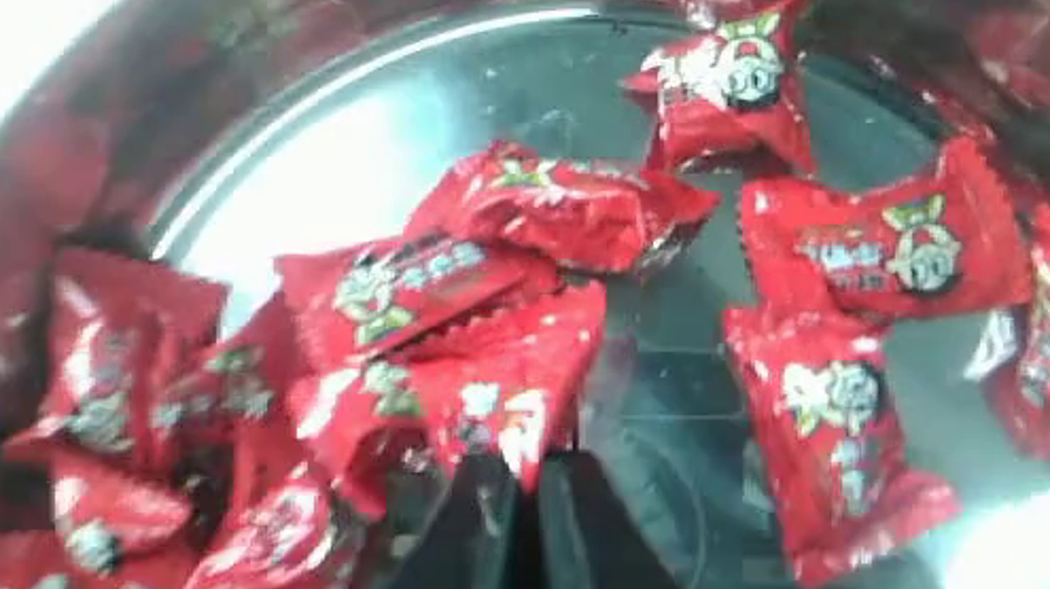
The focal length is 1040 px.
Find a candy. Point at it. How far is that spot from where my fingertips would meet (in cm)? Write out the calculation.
Where the fingertips would meet: pixel (530, 525), depth ≈ 12.0 cm
Candy: pixel (597, 217), depth ≈ 16.4 cm
Forward = object depth - fingertip depth = 16.4 - 12.0 = 4.4 cm
Right of the fingertips ≈ 1.0 cm
Down from the fingertips ≈ -3.7 cm
Straight-line distance = √(forward² + right² + down²) = √(4.4² + 1.0² + (-3.7)²) = 5.8 cm
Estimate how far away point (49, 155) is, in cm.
17.0
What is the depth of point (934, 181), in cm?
16.0
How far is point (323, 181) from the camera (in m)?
0.189
